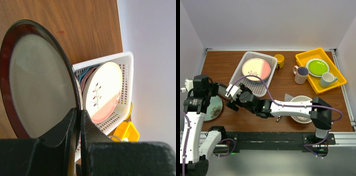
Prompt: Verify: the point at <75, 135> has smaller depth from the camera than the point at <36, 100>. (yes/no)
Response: Yes

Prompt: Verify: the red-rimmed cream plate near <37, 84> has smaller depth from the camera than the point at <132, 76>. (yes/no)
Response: Yes

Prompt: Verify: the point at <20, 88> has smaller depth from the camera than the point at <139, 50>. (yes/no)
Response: Yes

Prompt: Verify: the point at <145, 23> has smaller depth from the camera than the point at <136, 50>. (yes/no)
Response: Yes

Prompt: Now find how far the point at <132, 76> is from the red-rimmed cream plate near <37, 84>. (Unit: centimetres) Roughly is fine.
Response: 41cm

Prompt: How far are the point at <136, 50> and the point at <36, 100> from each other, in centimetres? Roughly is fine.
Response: 56cm

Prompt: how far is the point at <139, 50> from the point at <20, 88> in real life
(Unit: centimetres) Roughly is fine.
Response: 56cm

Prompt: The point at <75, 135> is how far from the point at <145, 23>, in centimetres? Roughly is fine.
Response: 58cm

